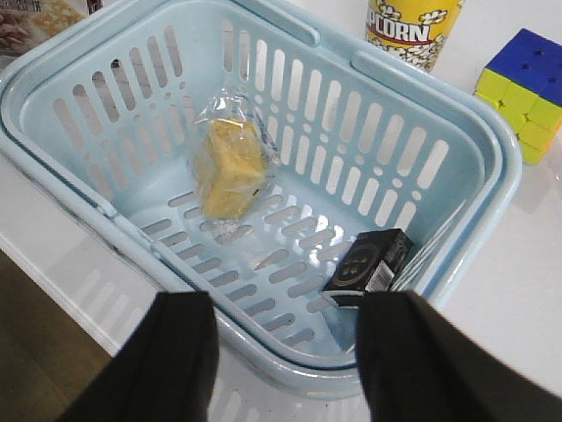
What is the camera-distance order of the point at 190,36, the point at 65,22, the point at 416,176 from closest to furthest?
the point at 416,176 < the point at 190,36 < the point at 65,22

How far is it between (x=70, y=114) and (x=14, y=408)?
3.397 ft

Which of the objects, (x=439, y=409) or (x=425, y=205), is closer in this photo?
(x=439, y=409)

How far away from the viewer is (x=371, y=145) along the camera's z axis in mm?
396

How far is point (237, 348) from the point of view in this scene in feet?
0.787

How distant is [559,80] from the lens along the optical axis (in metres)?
0.482

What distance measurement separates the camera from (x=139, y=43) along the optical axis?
0.388m

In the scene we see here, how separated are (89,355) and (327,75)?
1.090 m

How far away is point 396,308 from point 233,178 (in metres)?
0.324

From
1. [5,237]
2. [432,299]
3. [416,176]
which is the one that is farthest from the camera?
[5,237]

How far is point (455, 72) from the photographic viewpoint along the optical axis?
61.9 cm

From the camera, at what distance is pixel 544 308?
1.480ft

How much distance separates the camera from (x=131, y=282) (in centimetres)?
44.8

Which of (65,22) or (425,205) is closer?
(425,205)

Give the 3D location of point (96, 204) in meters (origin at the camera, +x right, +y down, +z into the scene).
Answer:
(-0.106, -0.004, 0.276)

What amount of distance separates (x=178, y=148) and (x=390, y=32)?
0.857 feet

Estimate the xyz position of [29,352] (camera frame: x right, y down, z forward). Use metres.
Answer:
(-0.625, 0.353, 1.213)

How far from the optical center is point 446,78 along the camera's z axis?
24.05 inches

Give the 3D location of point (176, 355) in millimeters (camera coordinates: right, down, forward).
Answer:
(-19, 27, 89)

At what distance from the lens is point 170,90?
17.65 inches

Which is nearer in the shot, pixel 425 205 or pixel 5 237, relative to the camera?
pixel 425 205

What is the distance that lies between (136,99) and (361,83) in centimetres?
19.7

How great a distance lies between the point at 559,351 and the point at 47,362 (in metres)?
1.155
